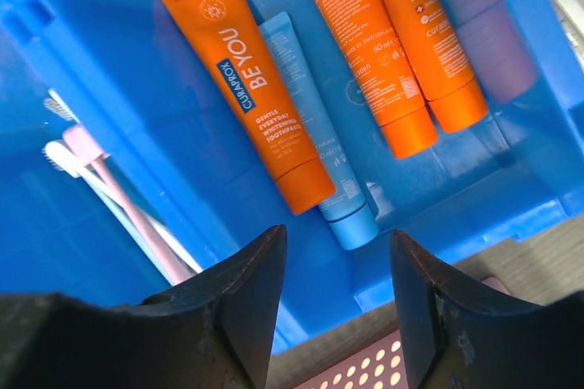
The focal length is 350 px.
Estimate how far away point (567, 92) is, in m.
0.115
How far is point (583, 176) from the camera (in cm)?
13.4
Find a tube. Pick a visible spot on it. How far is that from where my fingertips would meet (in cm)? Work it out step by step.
Where the fingertips would meet: pixel (335, 235), depth ≈ 14.9 cm
Tube: pixel (217, 26), depth ≈ 19.4 cm
Ahead = object depth - fingertip depth = 19.4 - 14.9 = 4.5 cm
Right of the fingertips ≈ -6.7 cm
Down from the fingertips ≈ -11.1 cm
Straight-line distance = √(ahead² + right² + down²) = √(4.5² + (-6.7)² + (-11.1)²) = 13.7 cm
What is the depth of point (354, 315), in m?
0.210
